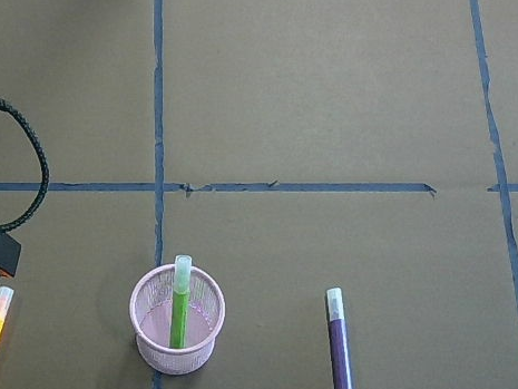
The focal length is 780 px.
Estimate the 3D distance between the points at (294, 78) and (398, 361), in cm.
36.6
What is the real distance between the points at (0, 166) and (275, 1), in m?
0.408
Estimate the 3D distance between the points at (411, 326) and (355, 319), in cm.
6.0
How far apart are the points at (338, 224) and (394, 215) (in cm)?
6.6
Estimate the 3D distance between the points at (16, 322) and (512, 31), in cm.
70.8
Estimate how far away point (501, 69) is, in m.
0.959
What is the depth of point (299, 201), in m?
0.893
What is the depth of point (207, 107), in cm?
93.9
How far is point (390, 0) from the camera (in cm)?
99.2
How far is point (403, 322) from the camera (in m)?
0.845
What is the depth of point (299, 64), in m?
0.963
